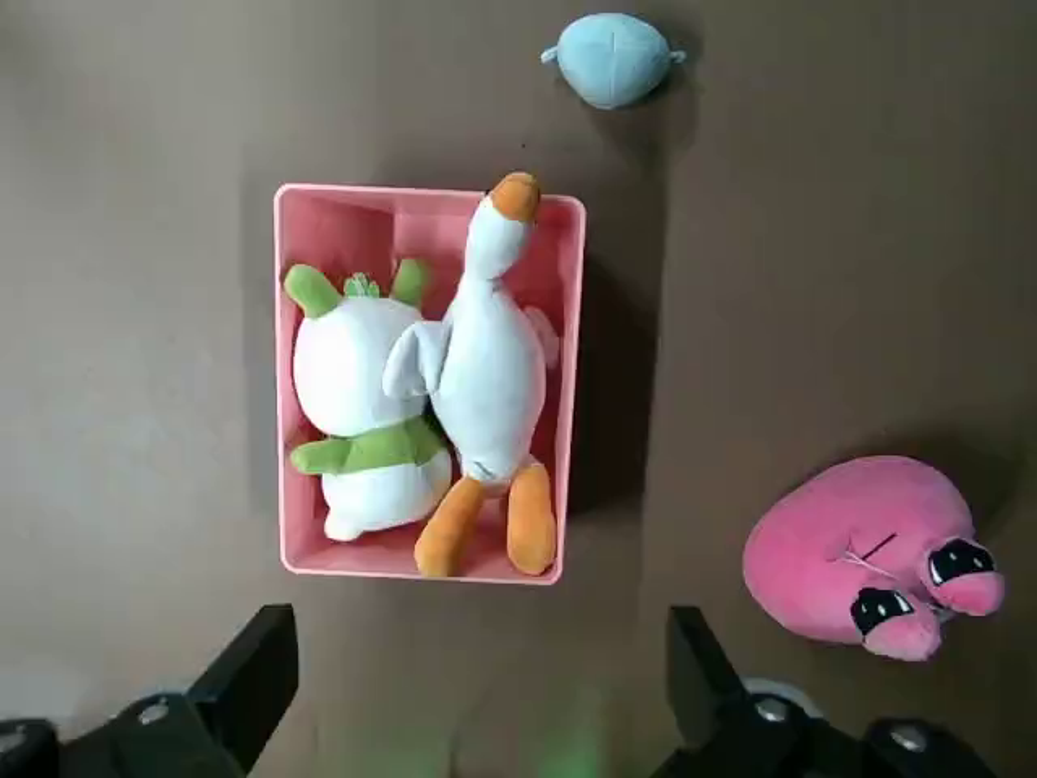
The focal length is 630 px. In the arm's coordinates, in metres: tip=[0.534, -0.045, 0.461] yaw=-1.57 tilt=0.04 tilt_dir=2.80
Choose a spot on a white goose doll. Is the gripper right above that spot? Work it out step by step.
White goose doll: pixel (480, 360)
Where the gripper would land: (518, 388)
Error right in the picture ≈ -0.030 m
Error up in the picture ≈ 0.024 m
Picture right, in the arm's axes = (cos(yaw), sin(yaw)) = (cos(-1.57), sin(-1.57)) = (0.001, -1.000)
Picture up, in the arm's axes = (-sin(yaw), cos(yaw)) = (1.000, 0.001)
Move = error right * picture right + error up * picture up = -0.030 * (0.001, -1.000) + 0.024 * (1.000, 0.001) = (0.024, 0.030) m
New position = tip + move = (0.534, -0.045) + (0.024, 0.030) = (0.558, -0.015) m
Length of the move = sqrt(0.024^2 + 0.030^2) = 0.038 m
Lined up (within 0.02 m)? 0.038 >= 0.02, so no
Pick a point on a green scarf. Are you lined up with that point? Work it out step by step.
Green scarf: pixel (409, 441)
Where the gripper would land: (518, 388)
Error right in the picture ≈ -0.090 m
Error up in the picture ≈ -0.043 m
Picture right, in the arm's axes = (cos(yaw), sin(yaw)) = (cos(-1.57), sin(-1.57)) = (0.001, -1.000)
Picture up, in the arm's axes = (-sin(yaw), cos(yaw)) = (1.000, 0.001)
Move = error right * picture right + error up * picture up = -0.090 * (0.001, -1.000) + (-0.043) * (1.000, 0.001) = (-0.043, 0.090) m
New position = tip + move = (0.534, -0.045) + (-0.043, 0.090) = (0.491, 0.045) m
Length of the move = sqrt((-0.043)^2 + 0.090^2) = 0.100 m
Lined up (within 0.02 m)? 0.100 >= 0.02, so no
